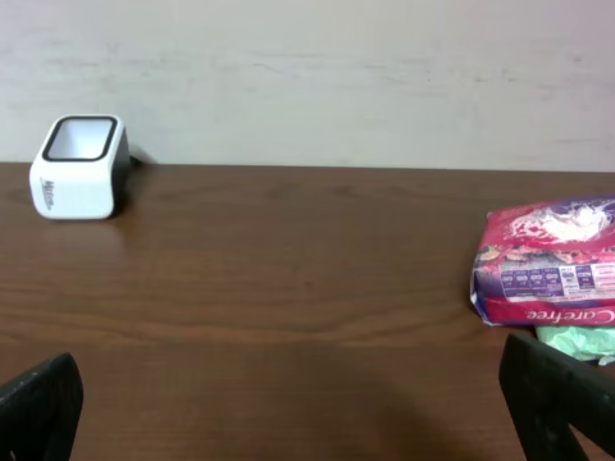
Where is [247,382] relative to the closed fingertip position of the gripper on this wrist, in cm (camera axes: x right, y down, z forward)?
(-3.5, 7.2, 19.5)

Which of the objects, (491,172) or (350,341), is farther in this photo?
(491,172)

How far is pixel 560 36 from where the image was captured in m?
0.54

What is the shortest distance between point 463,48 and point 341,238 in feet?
0.99

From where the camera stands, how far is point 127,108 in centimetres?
54.3

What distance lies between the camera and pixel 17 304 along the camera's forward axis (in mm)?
336

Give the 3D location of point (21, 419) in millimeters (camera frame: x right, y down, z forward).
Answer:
(-51, 34, 70)

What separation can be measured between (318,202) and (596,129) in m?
0.42

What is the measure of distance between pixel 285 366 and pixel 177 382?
0.08 meters

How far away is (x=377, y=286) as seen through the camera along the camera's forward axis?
1.280ft

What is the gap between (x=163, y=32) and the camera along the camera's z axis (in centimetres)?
49.6

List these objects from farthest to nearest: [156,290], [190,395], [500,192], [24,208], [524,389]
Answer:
[500,192] → [24,208] → [156,290] → [190,395] → [524,389]

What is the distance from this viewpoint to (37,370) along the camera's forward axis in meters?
0.08

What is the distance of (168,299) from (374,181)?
1.122 feet

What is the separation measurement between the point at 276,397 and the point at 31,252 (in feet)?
0.97

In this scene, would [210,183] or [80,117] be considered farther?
[210,183]

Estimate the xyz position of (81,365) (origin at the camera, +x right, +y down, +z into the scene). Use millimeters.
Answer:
(-164, 98, 290)

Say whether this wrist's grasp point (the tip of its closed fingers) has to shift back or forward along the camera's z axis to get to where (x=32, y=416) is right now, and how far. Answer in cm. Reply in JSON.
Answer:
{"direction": "back", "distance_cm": 2.1}

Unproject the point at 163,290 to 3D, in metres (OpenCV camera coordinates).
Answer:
(-0.130, 0.053, 0.365)

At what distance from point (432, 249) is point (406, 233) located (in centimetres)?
3.5

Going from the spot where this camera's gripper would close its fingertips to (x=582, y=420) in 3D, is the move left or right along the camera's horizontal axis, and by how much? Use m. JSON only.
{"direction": "right", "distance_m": 0.053}

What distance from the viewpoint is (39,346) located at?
30.1 cm

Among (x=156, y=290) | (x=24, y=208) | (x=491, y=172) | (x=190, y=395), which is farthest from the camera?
(x=491, y=172)

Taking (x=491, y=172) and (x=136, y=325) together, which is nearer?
(x=136, y=325)

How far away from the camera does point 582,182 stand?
616 mm

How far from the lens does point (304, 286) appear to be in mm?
383

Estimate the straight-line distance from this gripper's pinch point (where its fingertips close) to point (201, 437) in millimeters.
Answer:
193
